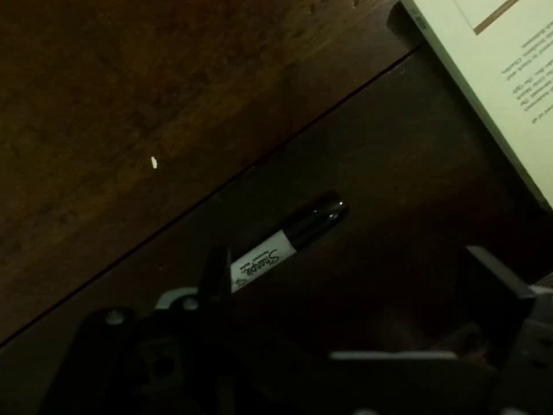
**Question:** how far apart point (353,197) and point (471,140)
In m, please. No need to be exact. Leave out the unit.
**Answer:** 0.10

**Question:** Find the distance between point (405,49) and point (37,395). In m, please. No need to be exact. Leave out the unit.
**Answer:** 0.42

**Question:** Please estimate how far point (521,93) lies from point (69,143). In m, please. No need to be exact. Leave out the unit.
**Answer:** 0.33

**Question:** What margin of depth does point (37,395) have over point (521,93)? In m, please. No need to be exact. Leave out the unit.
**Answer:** 0.06

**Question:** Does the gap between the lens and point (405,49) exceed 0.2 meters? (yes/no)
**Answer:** Yes

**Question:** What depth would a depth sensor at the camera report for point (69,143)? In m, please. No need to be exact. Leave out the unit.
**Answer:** 0.31

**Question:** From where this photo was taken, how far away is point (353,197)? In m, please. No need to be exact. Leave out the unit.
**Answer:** 0.34

